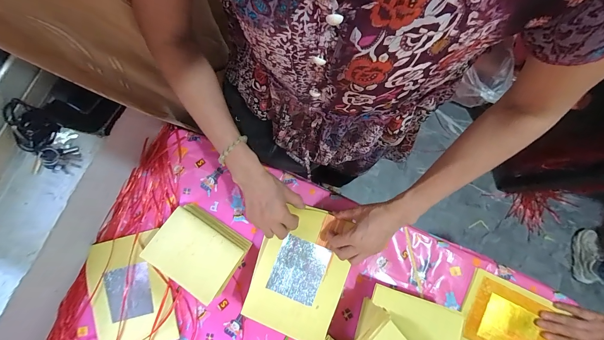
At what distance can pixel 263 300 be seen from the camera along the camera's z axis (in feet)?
1.634

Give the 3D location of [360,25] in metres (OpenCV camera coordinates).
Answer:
(0.044, -0.109, 0.200)

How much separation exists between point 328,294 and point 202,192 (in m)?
0.350

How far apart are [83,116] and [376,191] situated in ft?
3.896

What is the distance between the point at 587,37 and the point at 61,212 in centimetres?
72.8

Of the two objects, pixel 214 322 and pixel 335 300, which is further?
pixel 214 322

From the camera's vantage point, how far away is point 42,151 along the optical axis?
47.3 centimetres

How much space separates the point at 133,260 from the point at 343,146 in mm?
517

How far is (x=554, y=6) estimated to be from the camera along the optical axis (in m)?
0.173

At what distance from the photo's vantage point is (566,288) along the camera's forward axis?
123.6 cm

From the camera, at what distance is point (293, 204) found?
48.3 centimetres

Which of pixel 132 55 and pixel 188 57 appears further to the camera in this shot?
pixel 132 55

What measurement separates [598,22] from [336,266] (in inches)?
17.47

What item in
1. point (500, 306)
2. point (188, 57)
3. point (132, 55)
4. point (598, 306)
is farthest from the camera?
point (598, 306)

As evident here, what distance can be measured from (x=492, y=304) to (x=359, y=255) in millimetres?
328

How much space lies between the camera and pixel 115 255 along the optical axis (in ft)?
1.889

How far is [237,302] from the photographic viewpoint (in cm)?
56.8

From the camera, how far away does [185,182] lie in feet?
2.014

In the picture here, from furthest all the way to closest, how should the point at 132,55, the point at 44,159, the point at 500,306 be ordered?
1. the point at 500,306
2. the point at 44,159
3. the point at 132,55

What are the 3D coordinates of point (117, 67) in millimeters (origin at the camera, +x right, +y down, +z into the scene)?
(-279, -155, 402)

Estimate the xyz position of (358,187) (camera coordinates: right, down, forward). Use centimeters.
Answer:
(29.5, 9.0, 140.0)

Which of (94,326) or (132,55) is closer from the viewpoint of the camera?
(132,55)

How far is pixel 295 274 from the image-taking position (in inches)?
19.69
